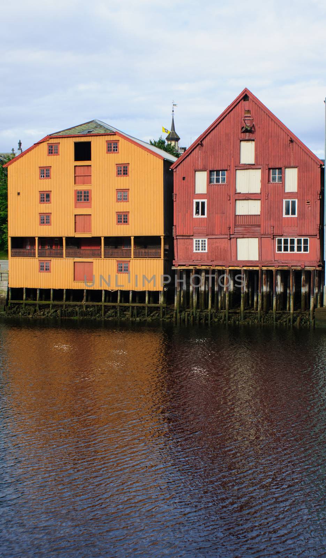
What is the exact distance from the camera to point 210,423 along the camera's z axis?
770 inches

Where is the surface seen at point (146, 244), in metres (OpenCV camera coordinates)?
(-1.37, -2.85, 46.47)

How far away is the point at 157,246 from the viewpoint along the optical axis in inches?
1811

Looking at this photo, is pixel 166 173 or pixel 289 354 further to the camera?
pixel 166 173

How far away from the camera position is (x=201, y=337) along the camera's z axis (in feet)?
113

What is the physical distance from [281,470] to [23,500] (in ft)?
23.1

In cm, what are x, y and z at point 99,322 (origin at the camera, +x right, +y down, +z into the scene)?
(-472, 318, 4181)

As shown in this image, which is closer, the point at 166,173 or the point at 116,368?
the point at 116,368

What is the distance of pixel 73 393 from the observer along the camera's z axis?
23.2 metres

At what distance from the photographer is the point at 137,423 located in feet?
64.0

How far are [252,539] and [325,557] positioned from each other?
5.25 feet

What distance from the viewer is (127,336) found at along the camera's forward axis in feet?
117

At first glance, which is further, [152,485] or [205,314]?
[205,314]

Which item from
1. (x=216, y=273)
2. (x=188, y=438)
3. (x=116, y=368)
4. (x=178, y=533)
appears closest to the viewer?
(x=178, y=533)

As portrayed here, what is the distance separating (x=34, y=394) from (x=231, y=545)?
12.4 meters

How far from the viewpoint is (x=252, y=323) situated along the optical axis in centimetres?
3812

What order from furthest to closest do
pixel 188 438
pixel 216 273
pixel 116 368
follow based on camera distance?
pixel 216 273 → pixel 116 368 → pixel 188 438

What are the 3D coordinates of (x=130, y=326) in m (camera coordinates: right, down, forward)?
(-2.24, 3.32, 39.44)

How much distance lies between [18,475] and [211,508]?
548 cm

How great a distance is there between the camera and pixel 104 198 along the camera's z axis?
42938mm

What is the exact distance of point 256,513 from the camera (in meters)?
13.7

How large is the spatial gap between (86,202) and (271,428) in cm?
2856

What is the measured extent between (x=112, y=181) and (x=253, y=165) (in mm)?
10683
